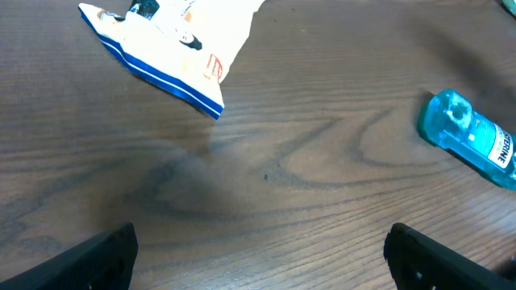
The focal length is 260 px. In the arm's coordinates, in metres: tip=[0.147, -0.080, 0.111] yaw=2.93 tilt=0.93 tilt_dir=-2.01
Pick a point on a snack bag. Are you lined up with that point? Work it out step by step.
Snack bag: pixel (176, 39)
Going straight down, the gripper lands at: (213, 253)
Gap right in the image ≈ -0.048 m
Gap up in the image ≈ 0.138 m
Image right, in the arm's axes = (cos(yaw), sin(yaw)) = (cos(2.93), sin(2.93)) = (-0.978, 0.210)
Image up, in the arm's axes = (-sin(yaw), cos(yaw)) = (-0.210, -0.978)
Move = gap right × image right + gap up × image up = -0.048 × (-0.978, 0.210) + 0.138 × (-0.210, -0.978) = (0.018, -0.145) m
Target = tip + move = (0.147, -0.080) + (0.018, -0.145) = (0.165, -0.225) m
Length of the move = √(0.018² + (-0.145)²) = 0.146 m
Lined up (within 0.02 m)? 0.146 ≥ 0.02, so no
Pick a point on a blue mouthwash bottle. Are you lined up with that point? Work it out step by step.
Blue mouthwash bottle: pixel (454, 126)
Going straight down, the gripper lands at: (213, 253)
Gap right in the image ≈ 0.252 m
Gap up in the image ≈ 0.135 m
Image right, in the arm's axes = (cos(yaw), sin(yaw)) = (cos(2.93), sin(2.93)) = (-0.978, 0.210)
Image up, in the arm's axes = (-sin(yaw), cos(yaw)) = (-0.210, -0.978)
Move = gap right × image right + gap up × image up = 0.252 × (-0.978, 0.210) + 0.135 × (-0.210, -0.978) = (-0.275, -0.079) m
Target = tip + move = (0.147, -0.080) + (-0.275, -0.079) = (-0.128, -0.159) m
Length of the move = √((-0.275)² + (-0.079)²) = 0.286 m
Lined up (within 0.02 m)? 0.286 ≥ 0.02, so no
